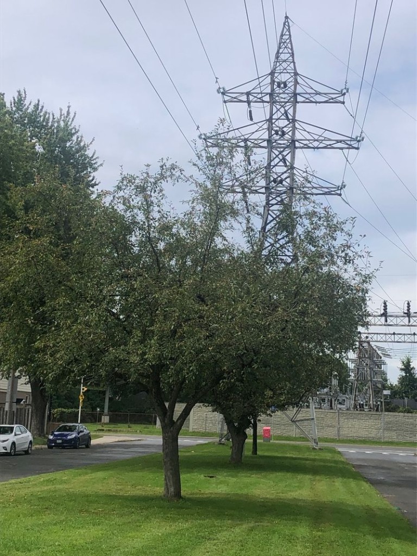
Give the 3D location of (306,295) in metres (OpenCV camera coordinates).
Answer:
(1.64, 0.29, 11.09)

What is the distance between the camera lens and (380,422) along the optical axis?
51.8m

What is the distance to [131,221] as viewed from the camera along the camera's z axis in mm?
12156

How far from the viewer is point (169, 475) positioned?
1277 cm

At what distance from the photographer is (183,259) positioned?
11.8 metres

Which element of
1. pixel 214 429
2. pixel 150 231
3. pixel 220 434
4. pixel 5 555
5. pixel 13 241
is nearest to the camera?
pixel 5 555

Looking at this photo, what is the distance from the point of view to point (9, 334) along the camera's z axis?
14352 mm

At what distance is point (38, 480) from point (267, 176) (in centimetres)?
925

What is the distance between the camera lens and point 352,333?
11.6m

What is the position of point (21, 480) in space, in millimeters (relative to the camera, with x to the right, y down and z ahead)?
(-4655, 5048, 16547)

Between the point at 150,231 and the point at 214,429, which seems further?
the point at 214,429

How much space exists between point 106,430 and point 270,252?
4397cm

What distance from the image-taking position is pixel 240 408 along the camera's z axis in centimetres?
2033

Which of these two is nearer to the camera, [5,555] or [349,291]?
[5,555]

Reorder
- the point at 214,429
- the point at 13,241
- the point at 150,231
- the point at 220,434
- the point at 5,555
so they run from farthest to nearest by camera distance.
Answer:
1. the point at 214,429
2. the point at 220,434
3. the point at 13,241
4. the point at 150,231
5. the point at 5,555

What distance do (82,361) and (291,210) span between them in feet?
15.4

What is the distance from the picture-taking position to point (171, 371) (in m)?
11.2

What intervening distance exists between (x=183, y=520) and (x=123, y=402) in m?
64.6

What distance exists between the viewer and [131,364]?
11.0 metres

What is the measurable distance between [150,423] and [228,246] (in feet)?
186

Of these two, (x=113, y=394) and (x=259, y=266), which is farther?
(x=113, y=394)

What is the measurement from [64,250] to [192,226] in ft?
10.1

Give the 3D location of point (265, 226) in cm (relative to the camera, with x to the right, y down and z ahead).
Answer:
(117, -106, 1362)
